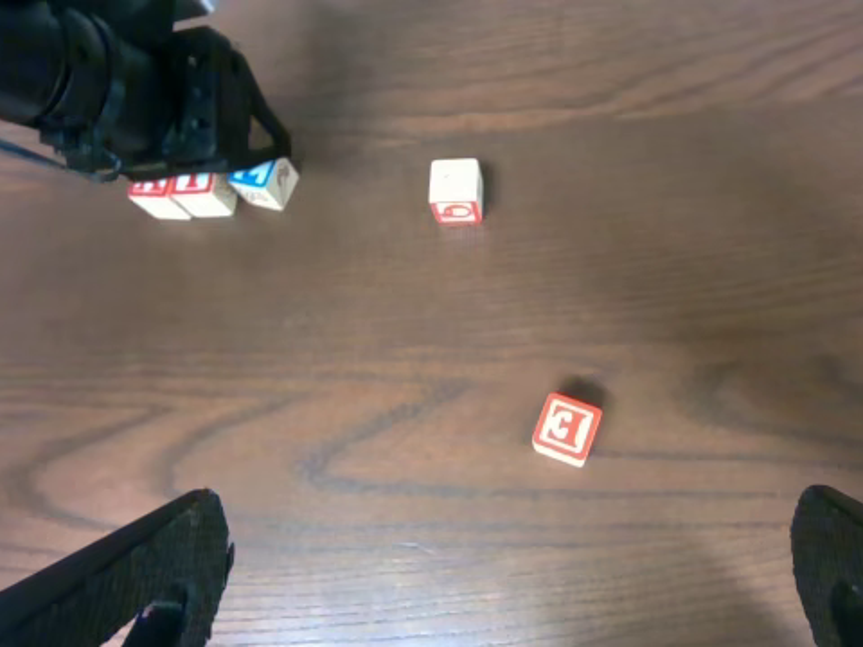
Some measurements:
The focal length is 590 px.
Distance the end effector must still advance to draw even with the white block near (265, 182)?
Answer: approximately 312mm
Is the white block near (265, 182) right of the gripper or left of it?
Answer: left
